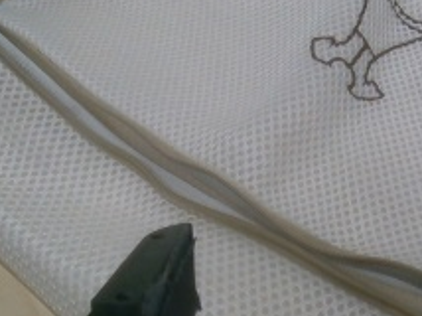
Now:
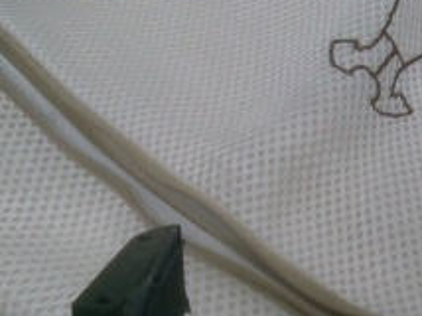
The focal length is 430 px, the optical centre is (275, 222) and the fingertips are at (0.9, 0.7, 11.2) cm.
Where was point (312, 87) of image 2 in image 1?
[298, 77]
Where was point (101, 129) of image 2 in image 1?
[118, 119]
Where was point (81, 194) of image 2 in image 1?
[104, 173]
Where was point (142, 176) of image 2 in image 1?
[157, 157]
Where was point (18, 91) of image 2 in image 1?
[45, 89]
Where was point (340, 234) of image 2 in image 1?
[328, 195]
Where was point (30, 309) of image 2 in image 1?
[70, 264]
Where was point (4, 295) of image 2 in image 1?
[46, 255]
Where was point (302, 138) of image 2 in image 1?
[292, 118]
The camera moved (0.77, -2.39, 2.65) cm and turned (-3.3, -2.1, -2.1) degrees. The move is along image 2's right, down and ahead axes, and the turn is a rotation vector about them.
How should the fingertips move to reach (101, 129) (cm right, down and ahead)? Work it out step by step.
Match in image 1: (118, 119)
Lens distortion: small
With the camera's turn undone = (118, 119) rotated by (3.3, 2.1, 2.1) degrees = (138, 88)
Parallax in y = 88 - 129 = -41 px
Pixels from centre = 88 - 222 = -134 px
Depth = (focal length * move down - pixels from centre * move ahead) / parallax = (430 * (-2.39) - (-134) * 2.65) / (-41) = (-1027.7 - (-355.1)) / (-41) = -672.6 / (-41) = 16.4 cm
Right of the camera = (x - centre x) * depth / focal length = (101 - 275) * 16.4 / 430 = -6.6 cm
Down from the camera = (y - centre y) * depth / focal length = (129 - 222) * 16.4 / 430 = -3.5 cm
Offset = (right, down, depth) - fingertips = (-6.6, -3.5, 16.4) - (0.9, 0.7, 11.2) = (-7.5, -4.2, 5.2) cm
Is that point where the fingertips would close? no
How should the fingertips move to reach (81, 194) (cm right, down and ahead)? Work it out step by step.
Match in image 1: (104, 173)
Lens distortion: small
With the camera's turn undone = (104, 173) rotated by (3.3, 2.1, 2.1) degrees = (123, 143)
Parallax in y = 143 - 194 = -51 px
Pixels from centre = 143 - 222 = -79 px
Depth = (focal length * move down - pixels from centre * move ahead) / parallax = (430 * (-2.39) - (-79) * 2.65) / (-51) = (-1027.7 - (-209.35)) / (-51) = -818.35 / (-51) = 16.0 cm
Right of the camera = (x - centre x) * depth / focal length = (81 - 275) * 16.0 / 430 = -7.2 cm
Down from the camera = (y - centre y) * depth / focal length = (194 - 222) * 16.0 / 430 = -1.0 cm
Offset = (right, down, depth) - fingertips = (-7.2, -1.0, 16.0) - (0.9, 0.7, 11.2) = (-8.1, -1.7, 4.8) cm
Is that point where the fingertips would close? no
